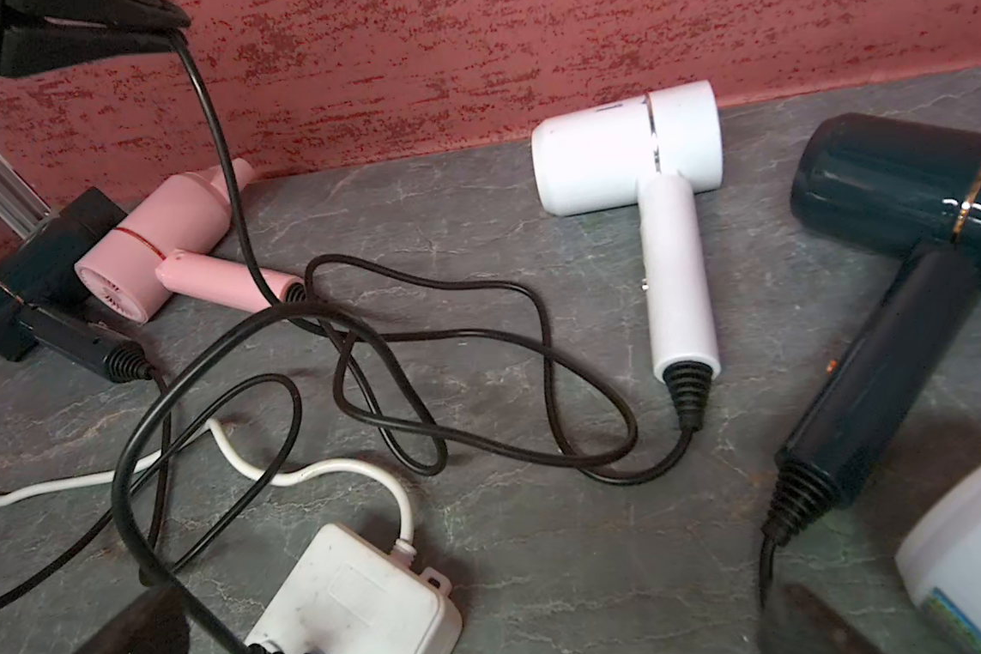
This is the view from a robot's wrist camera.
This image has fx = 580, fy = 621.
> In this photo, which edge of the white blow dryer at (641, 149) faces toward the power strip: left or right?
Left
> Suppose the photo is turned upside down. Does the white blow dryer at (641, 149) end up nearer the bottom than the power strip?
Yes
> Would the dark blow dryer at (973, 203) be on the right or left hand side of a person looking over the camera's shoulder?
Right
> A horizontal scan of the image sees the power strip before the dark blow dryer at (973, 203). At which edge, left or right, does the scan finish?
Right
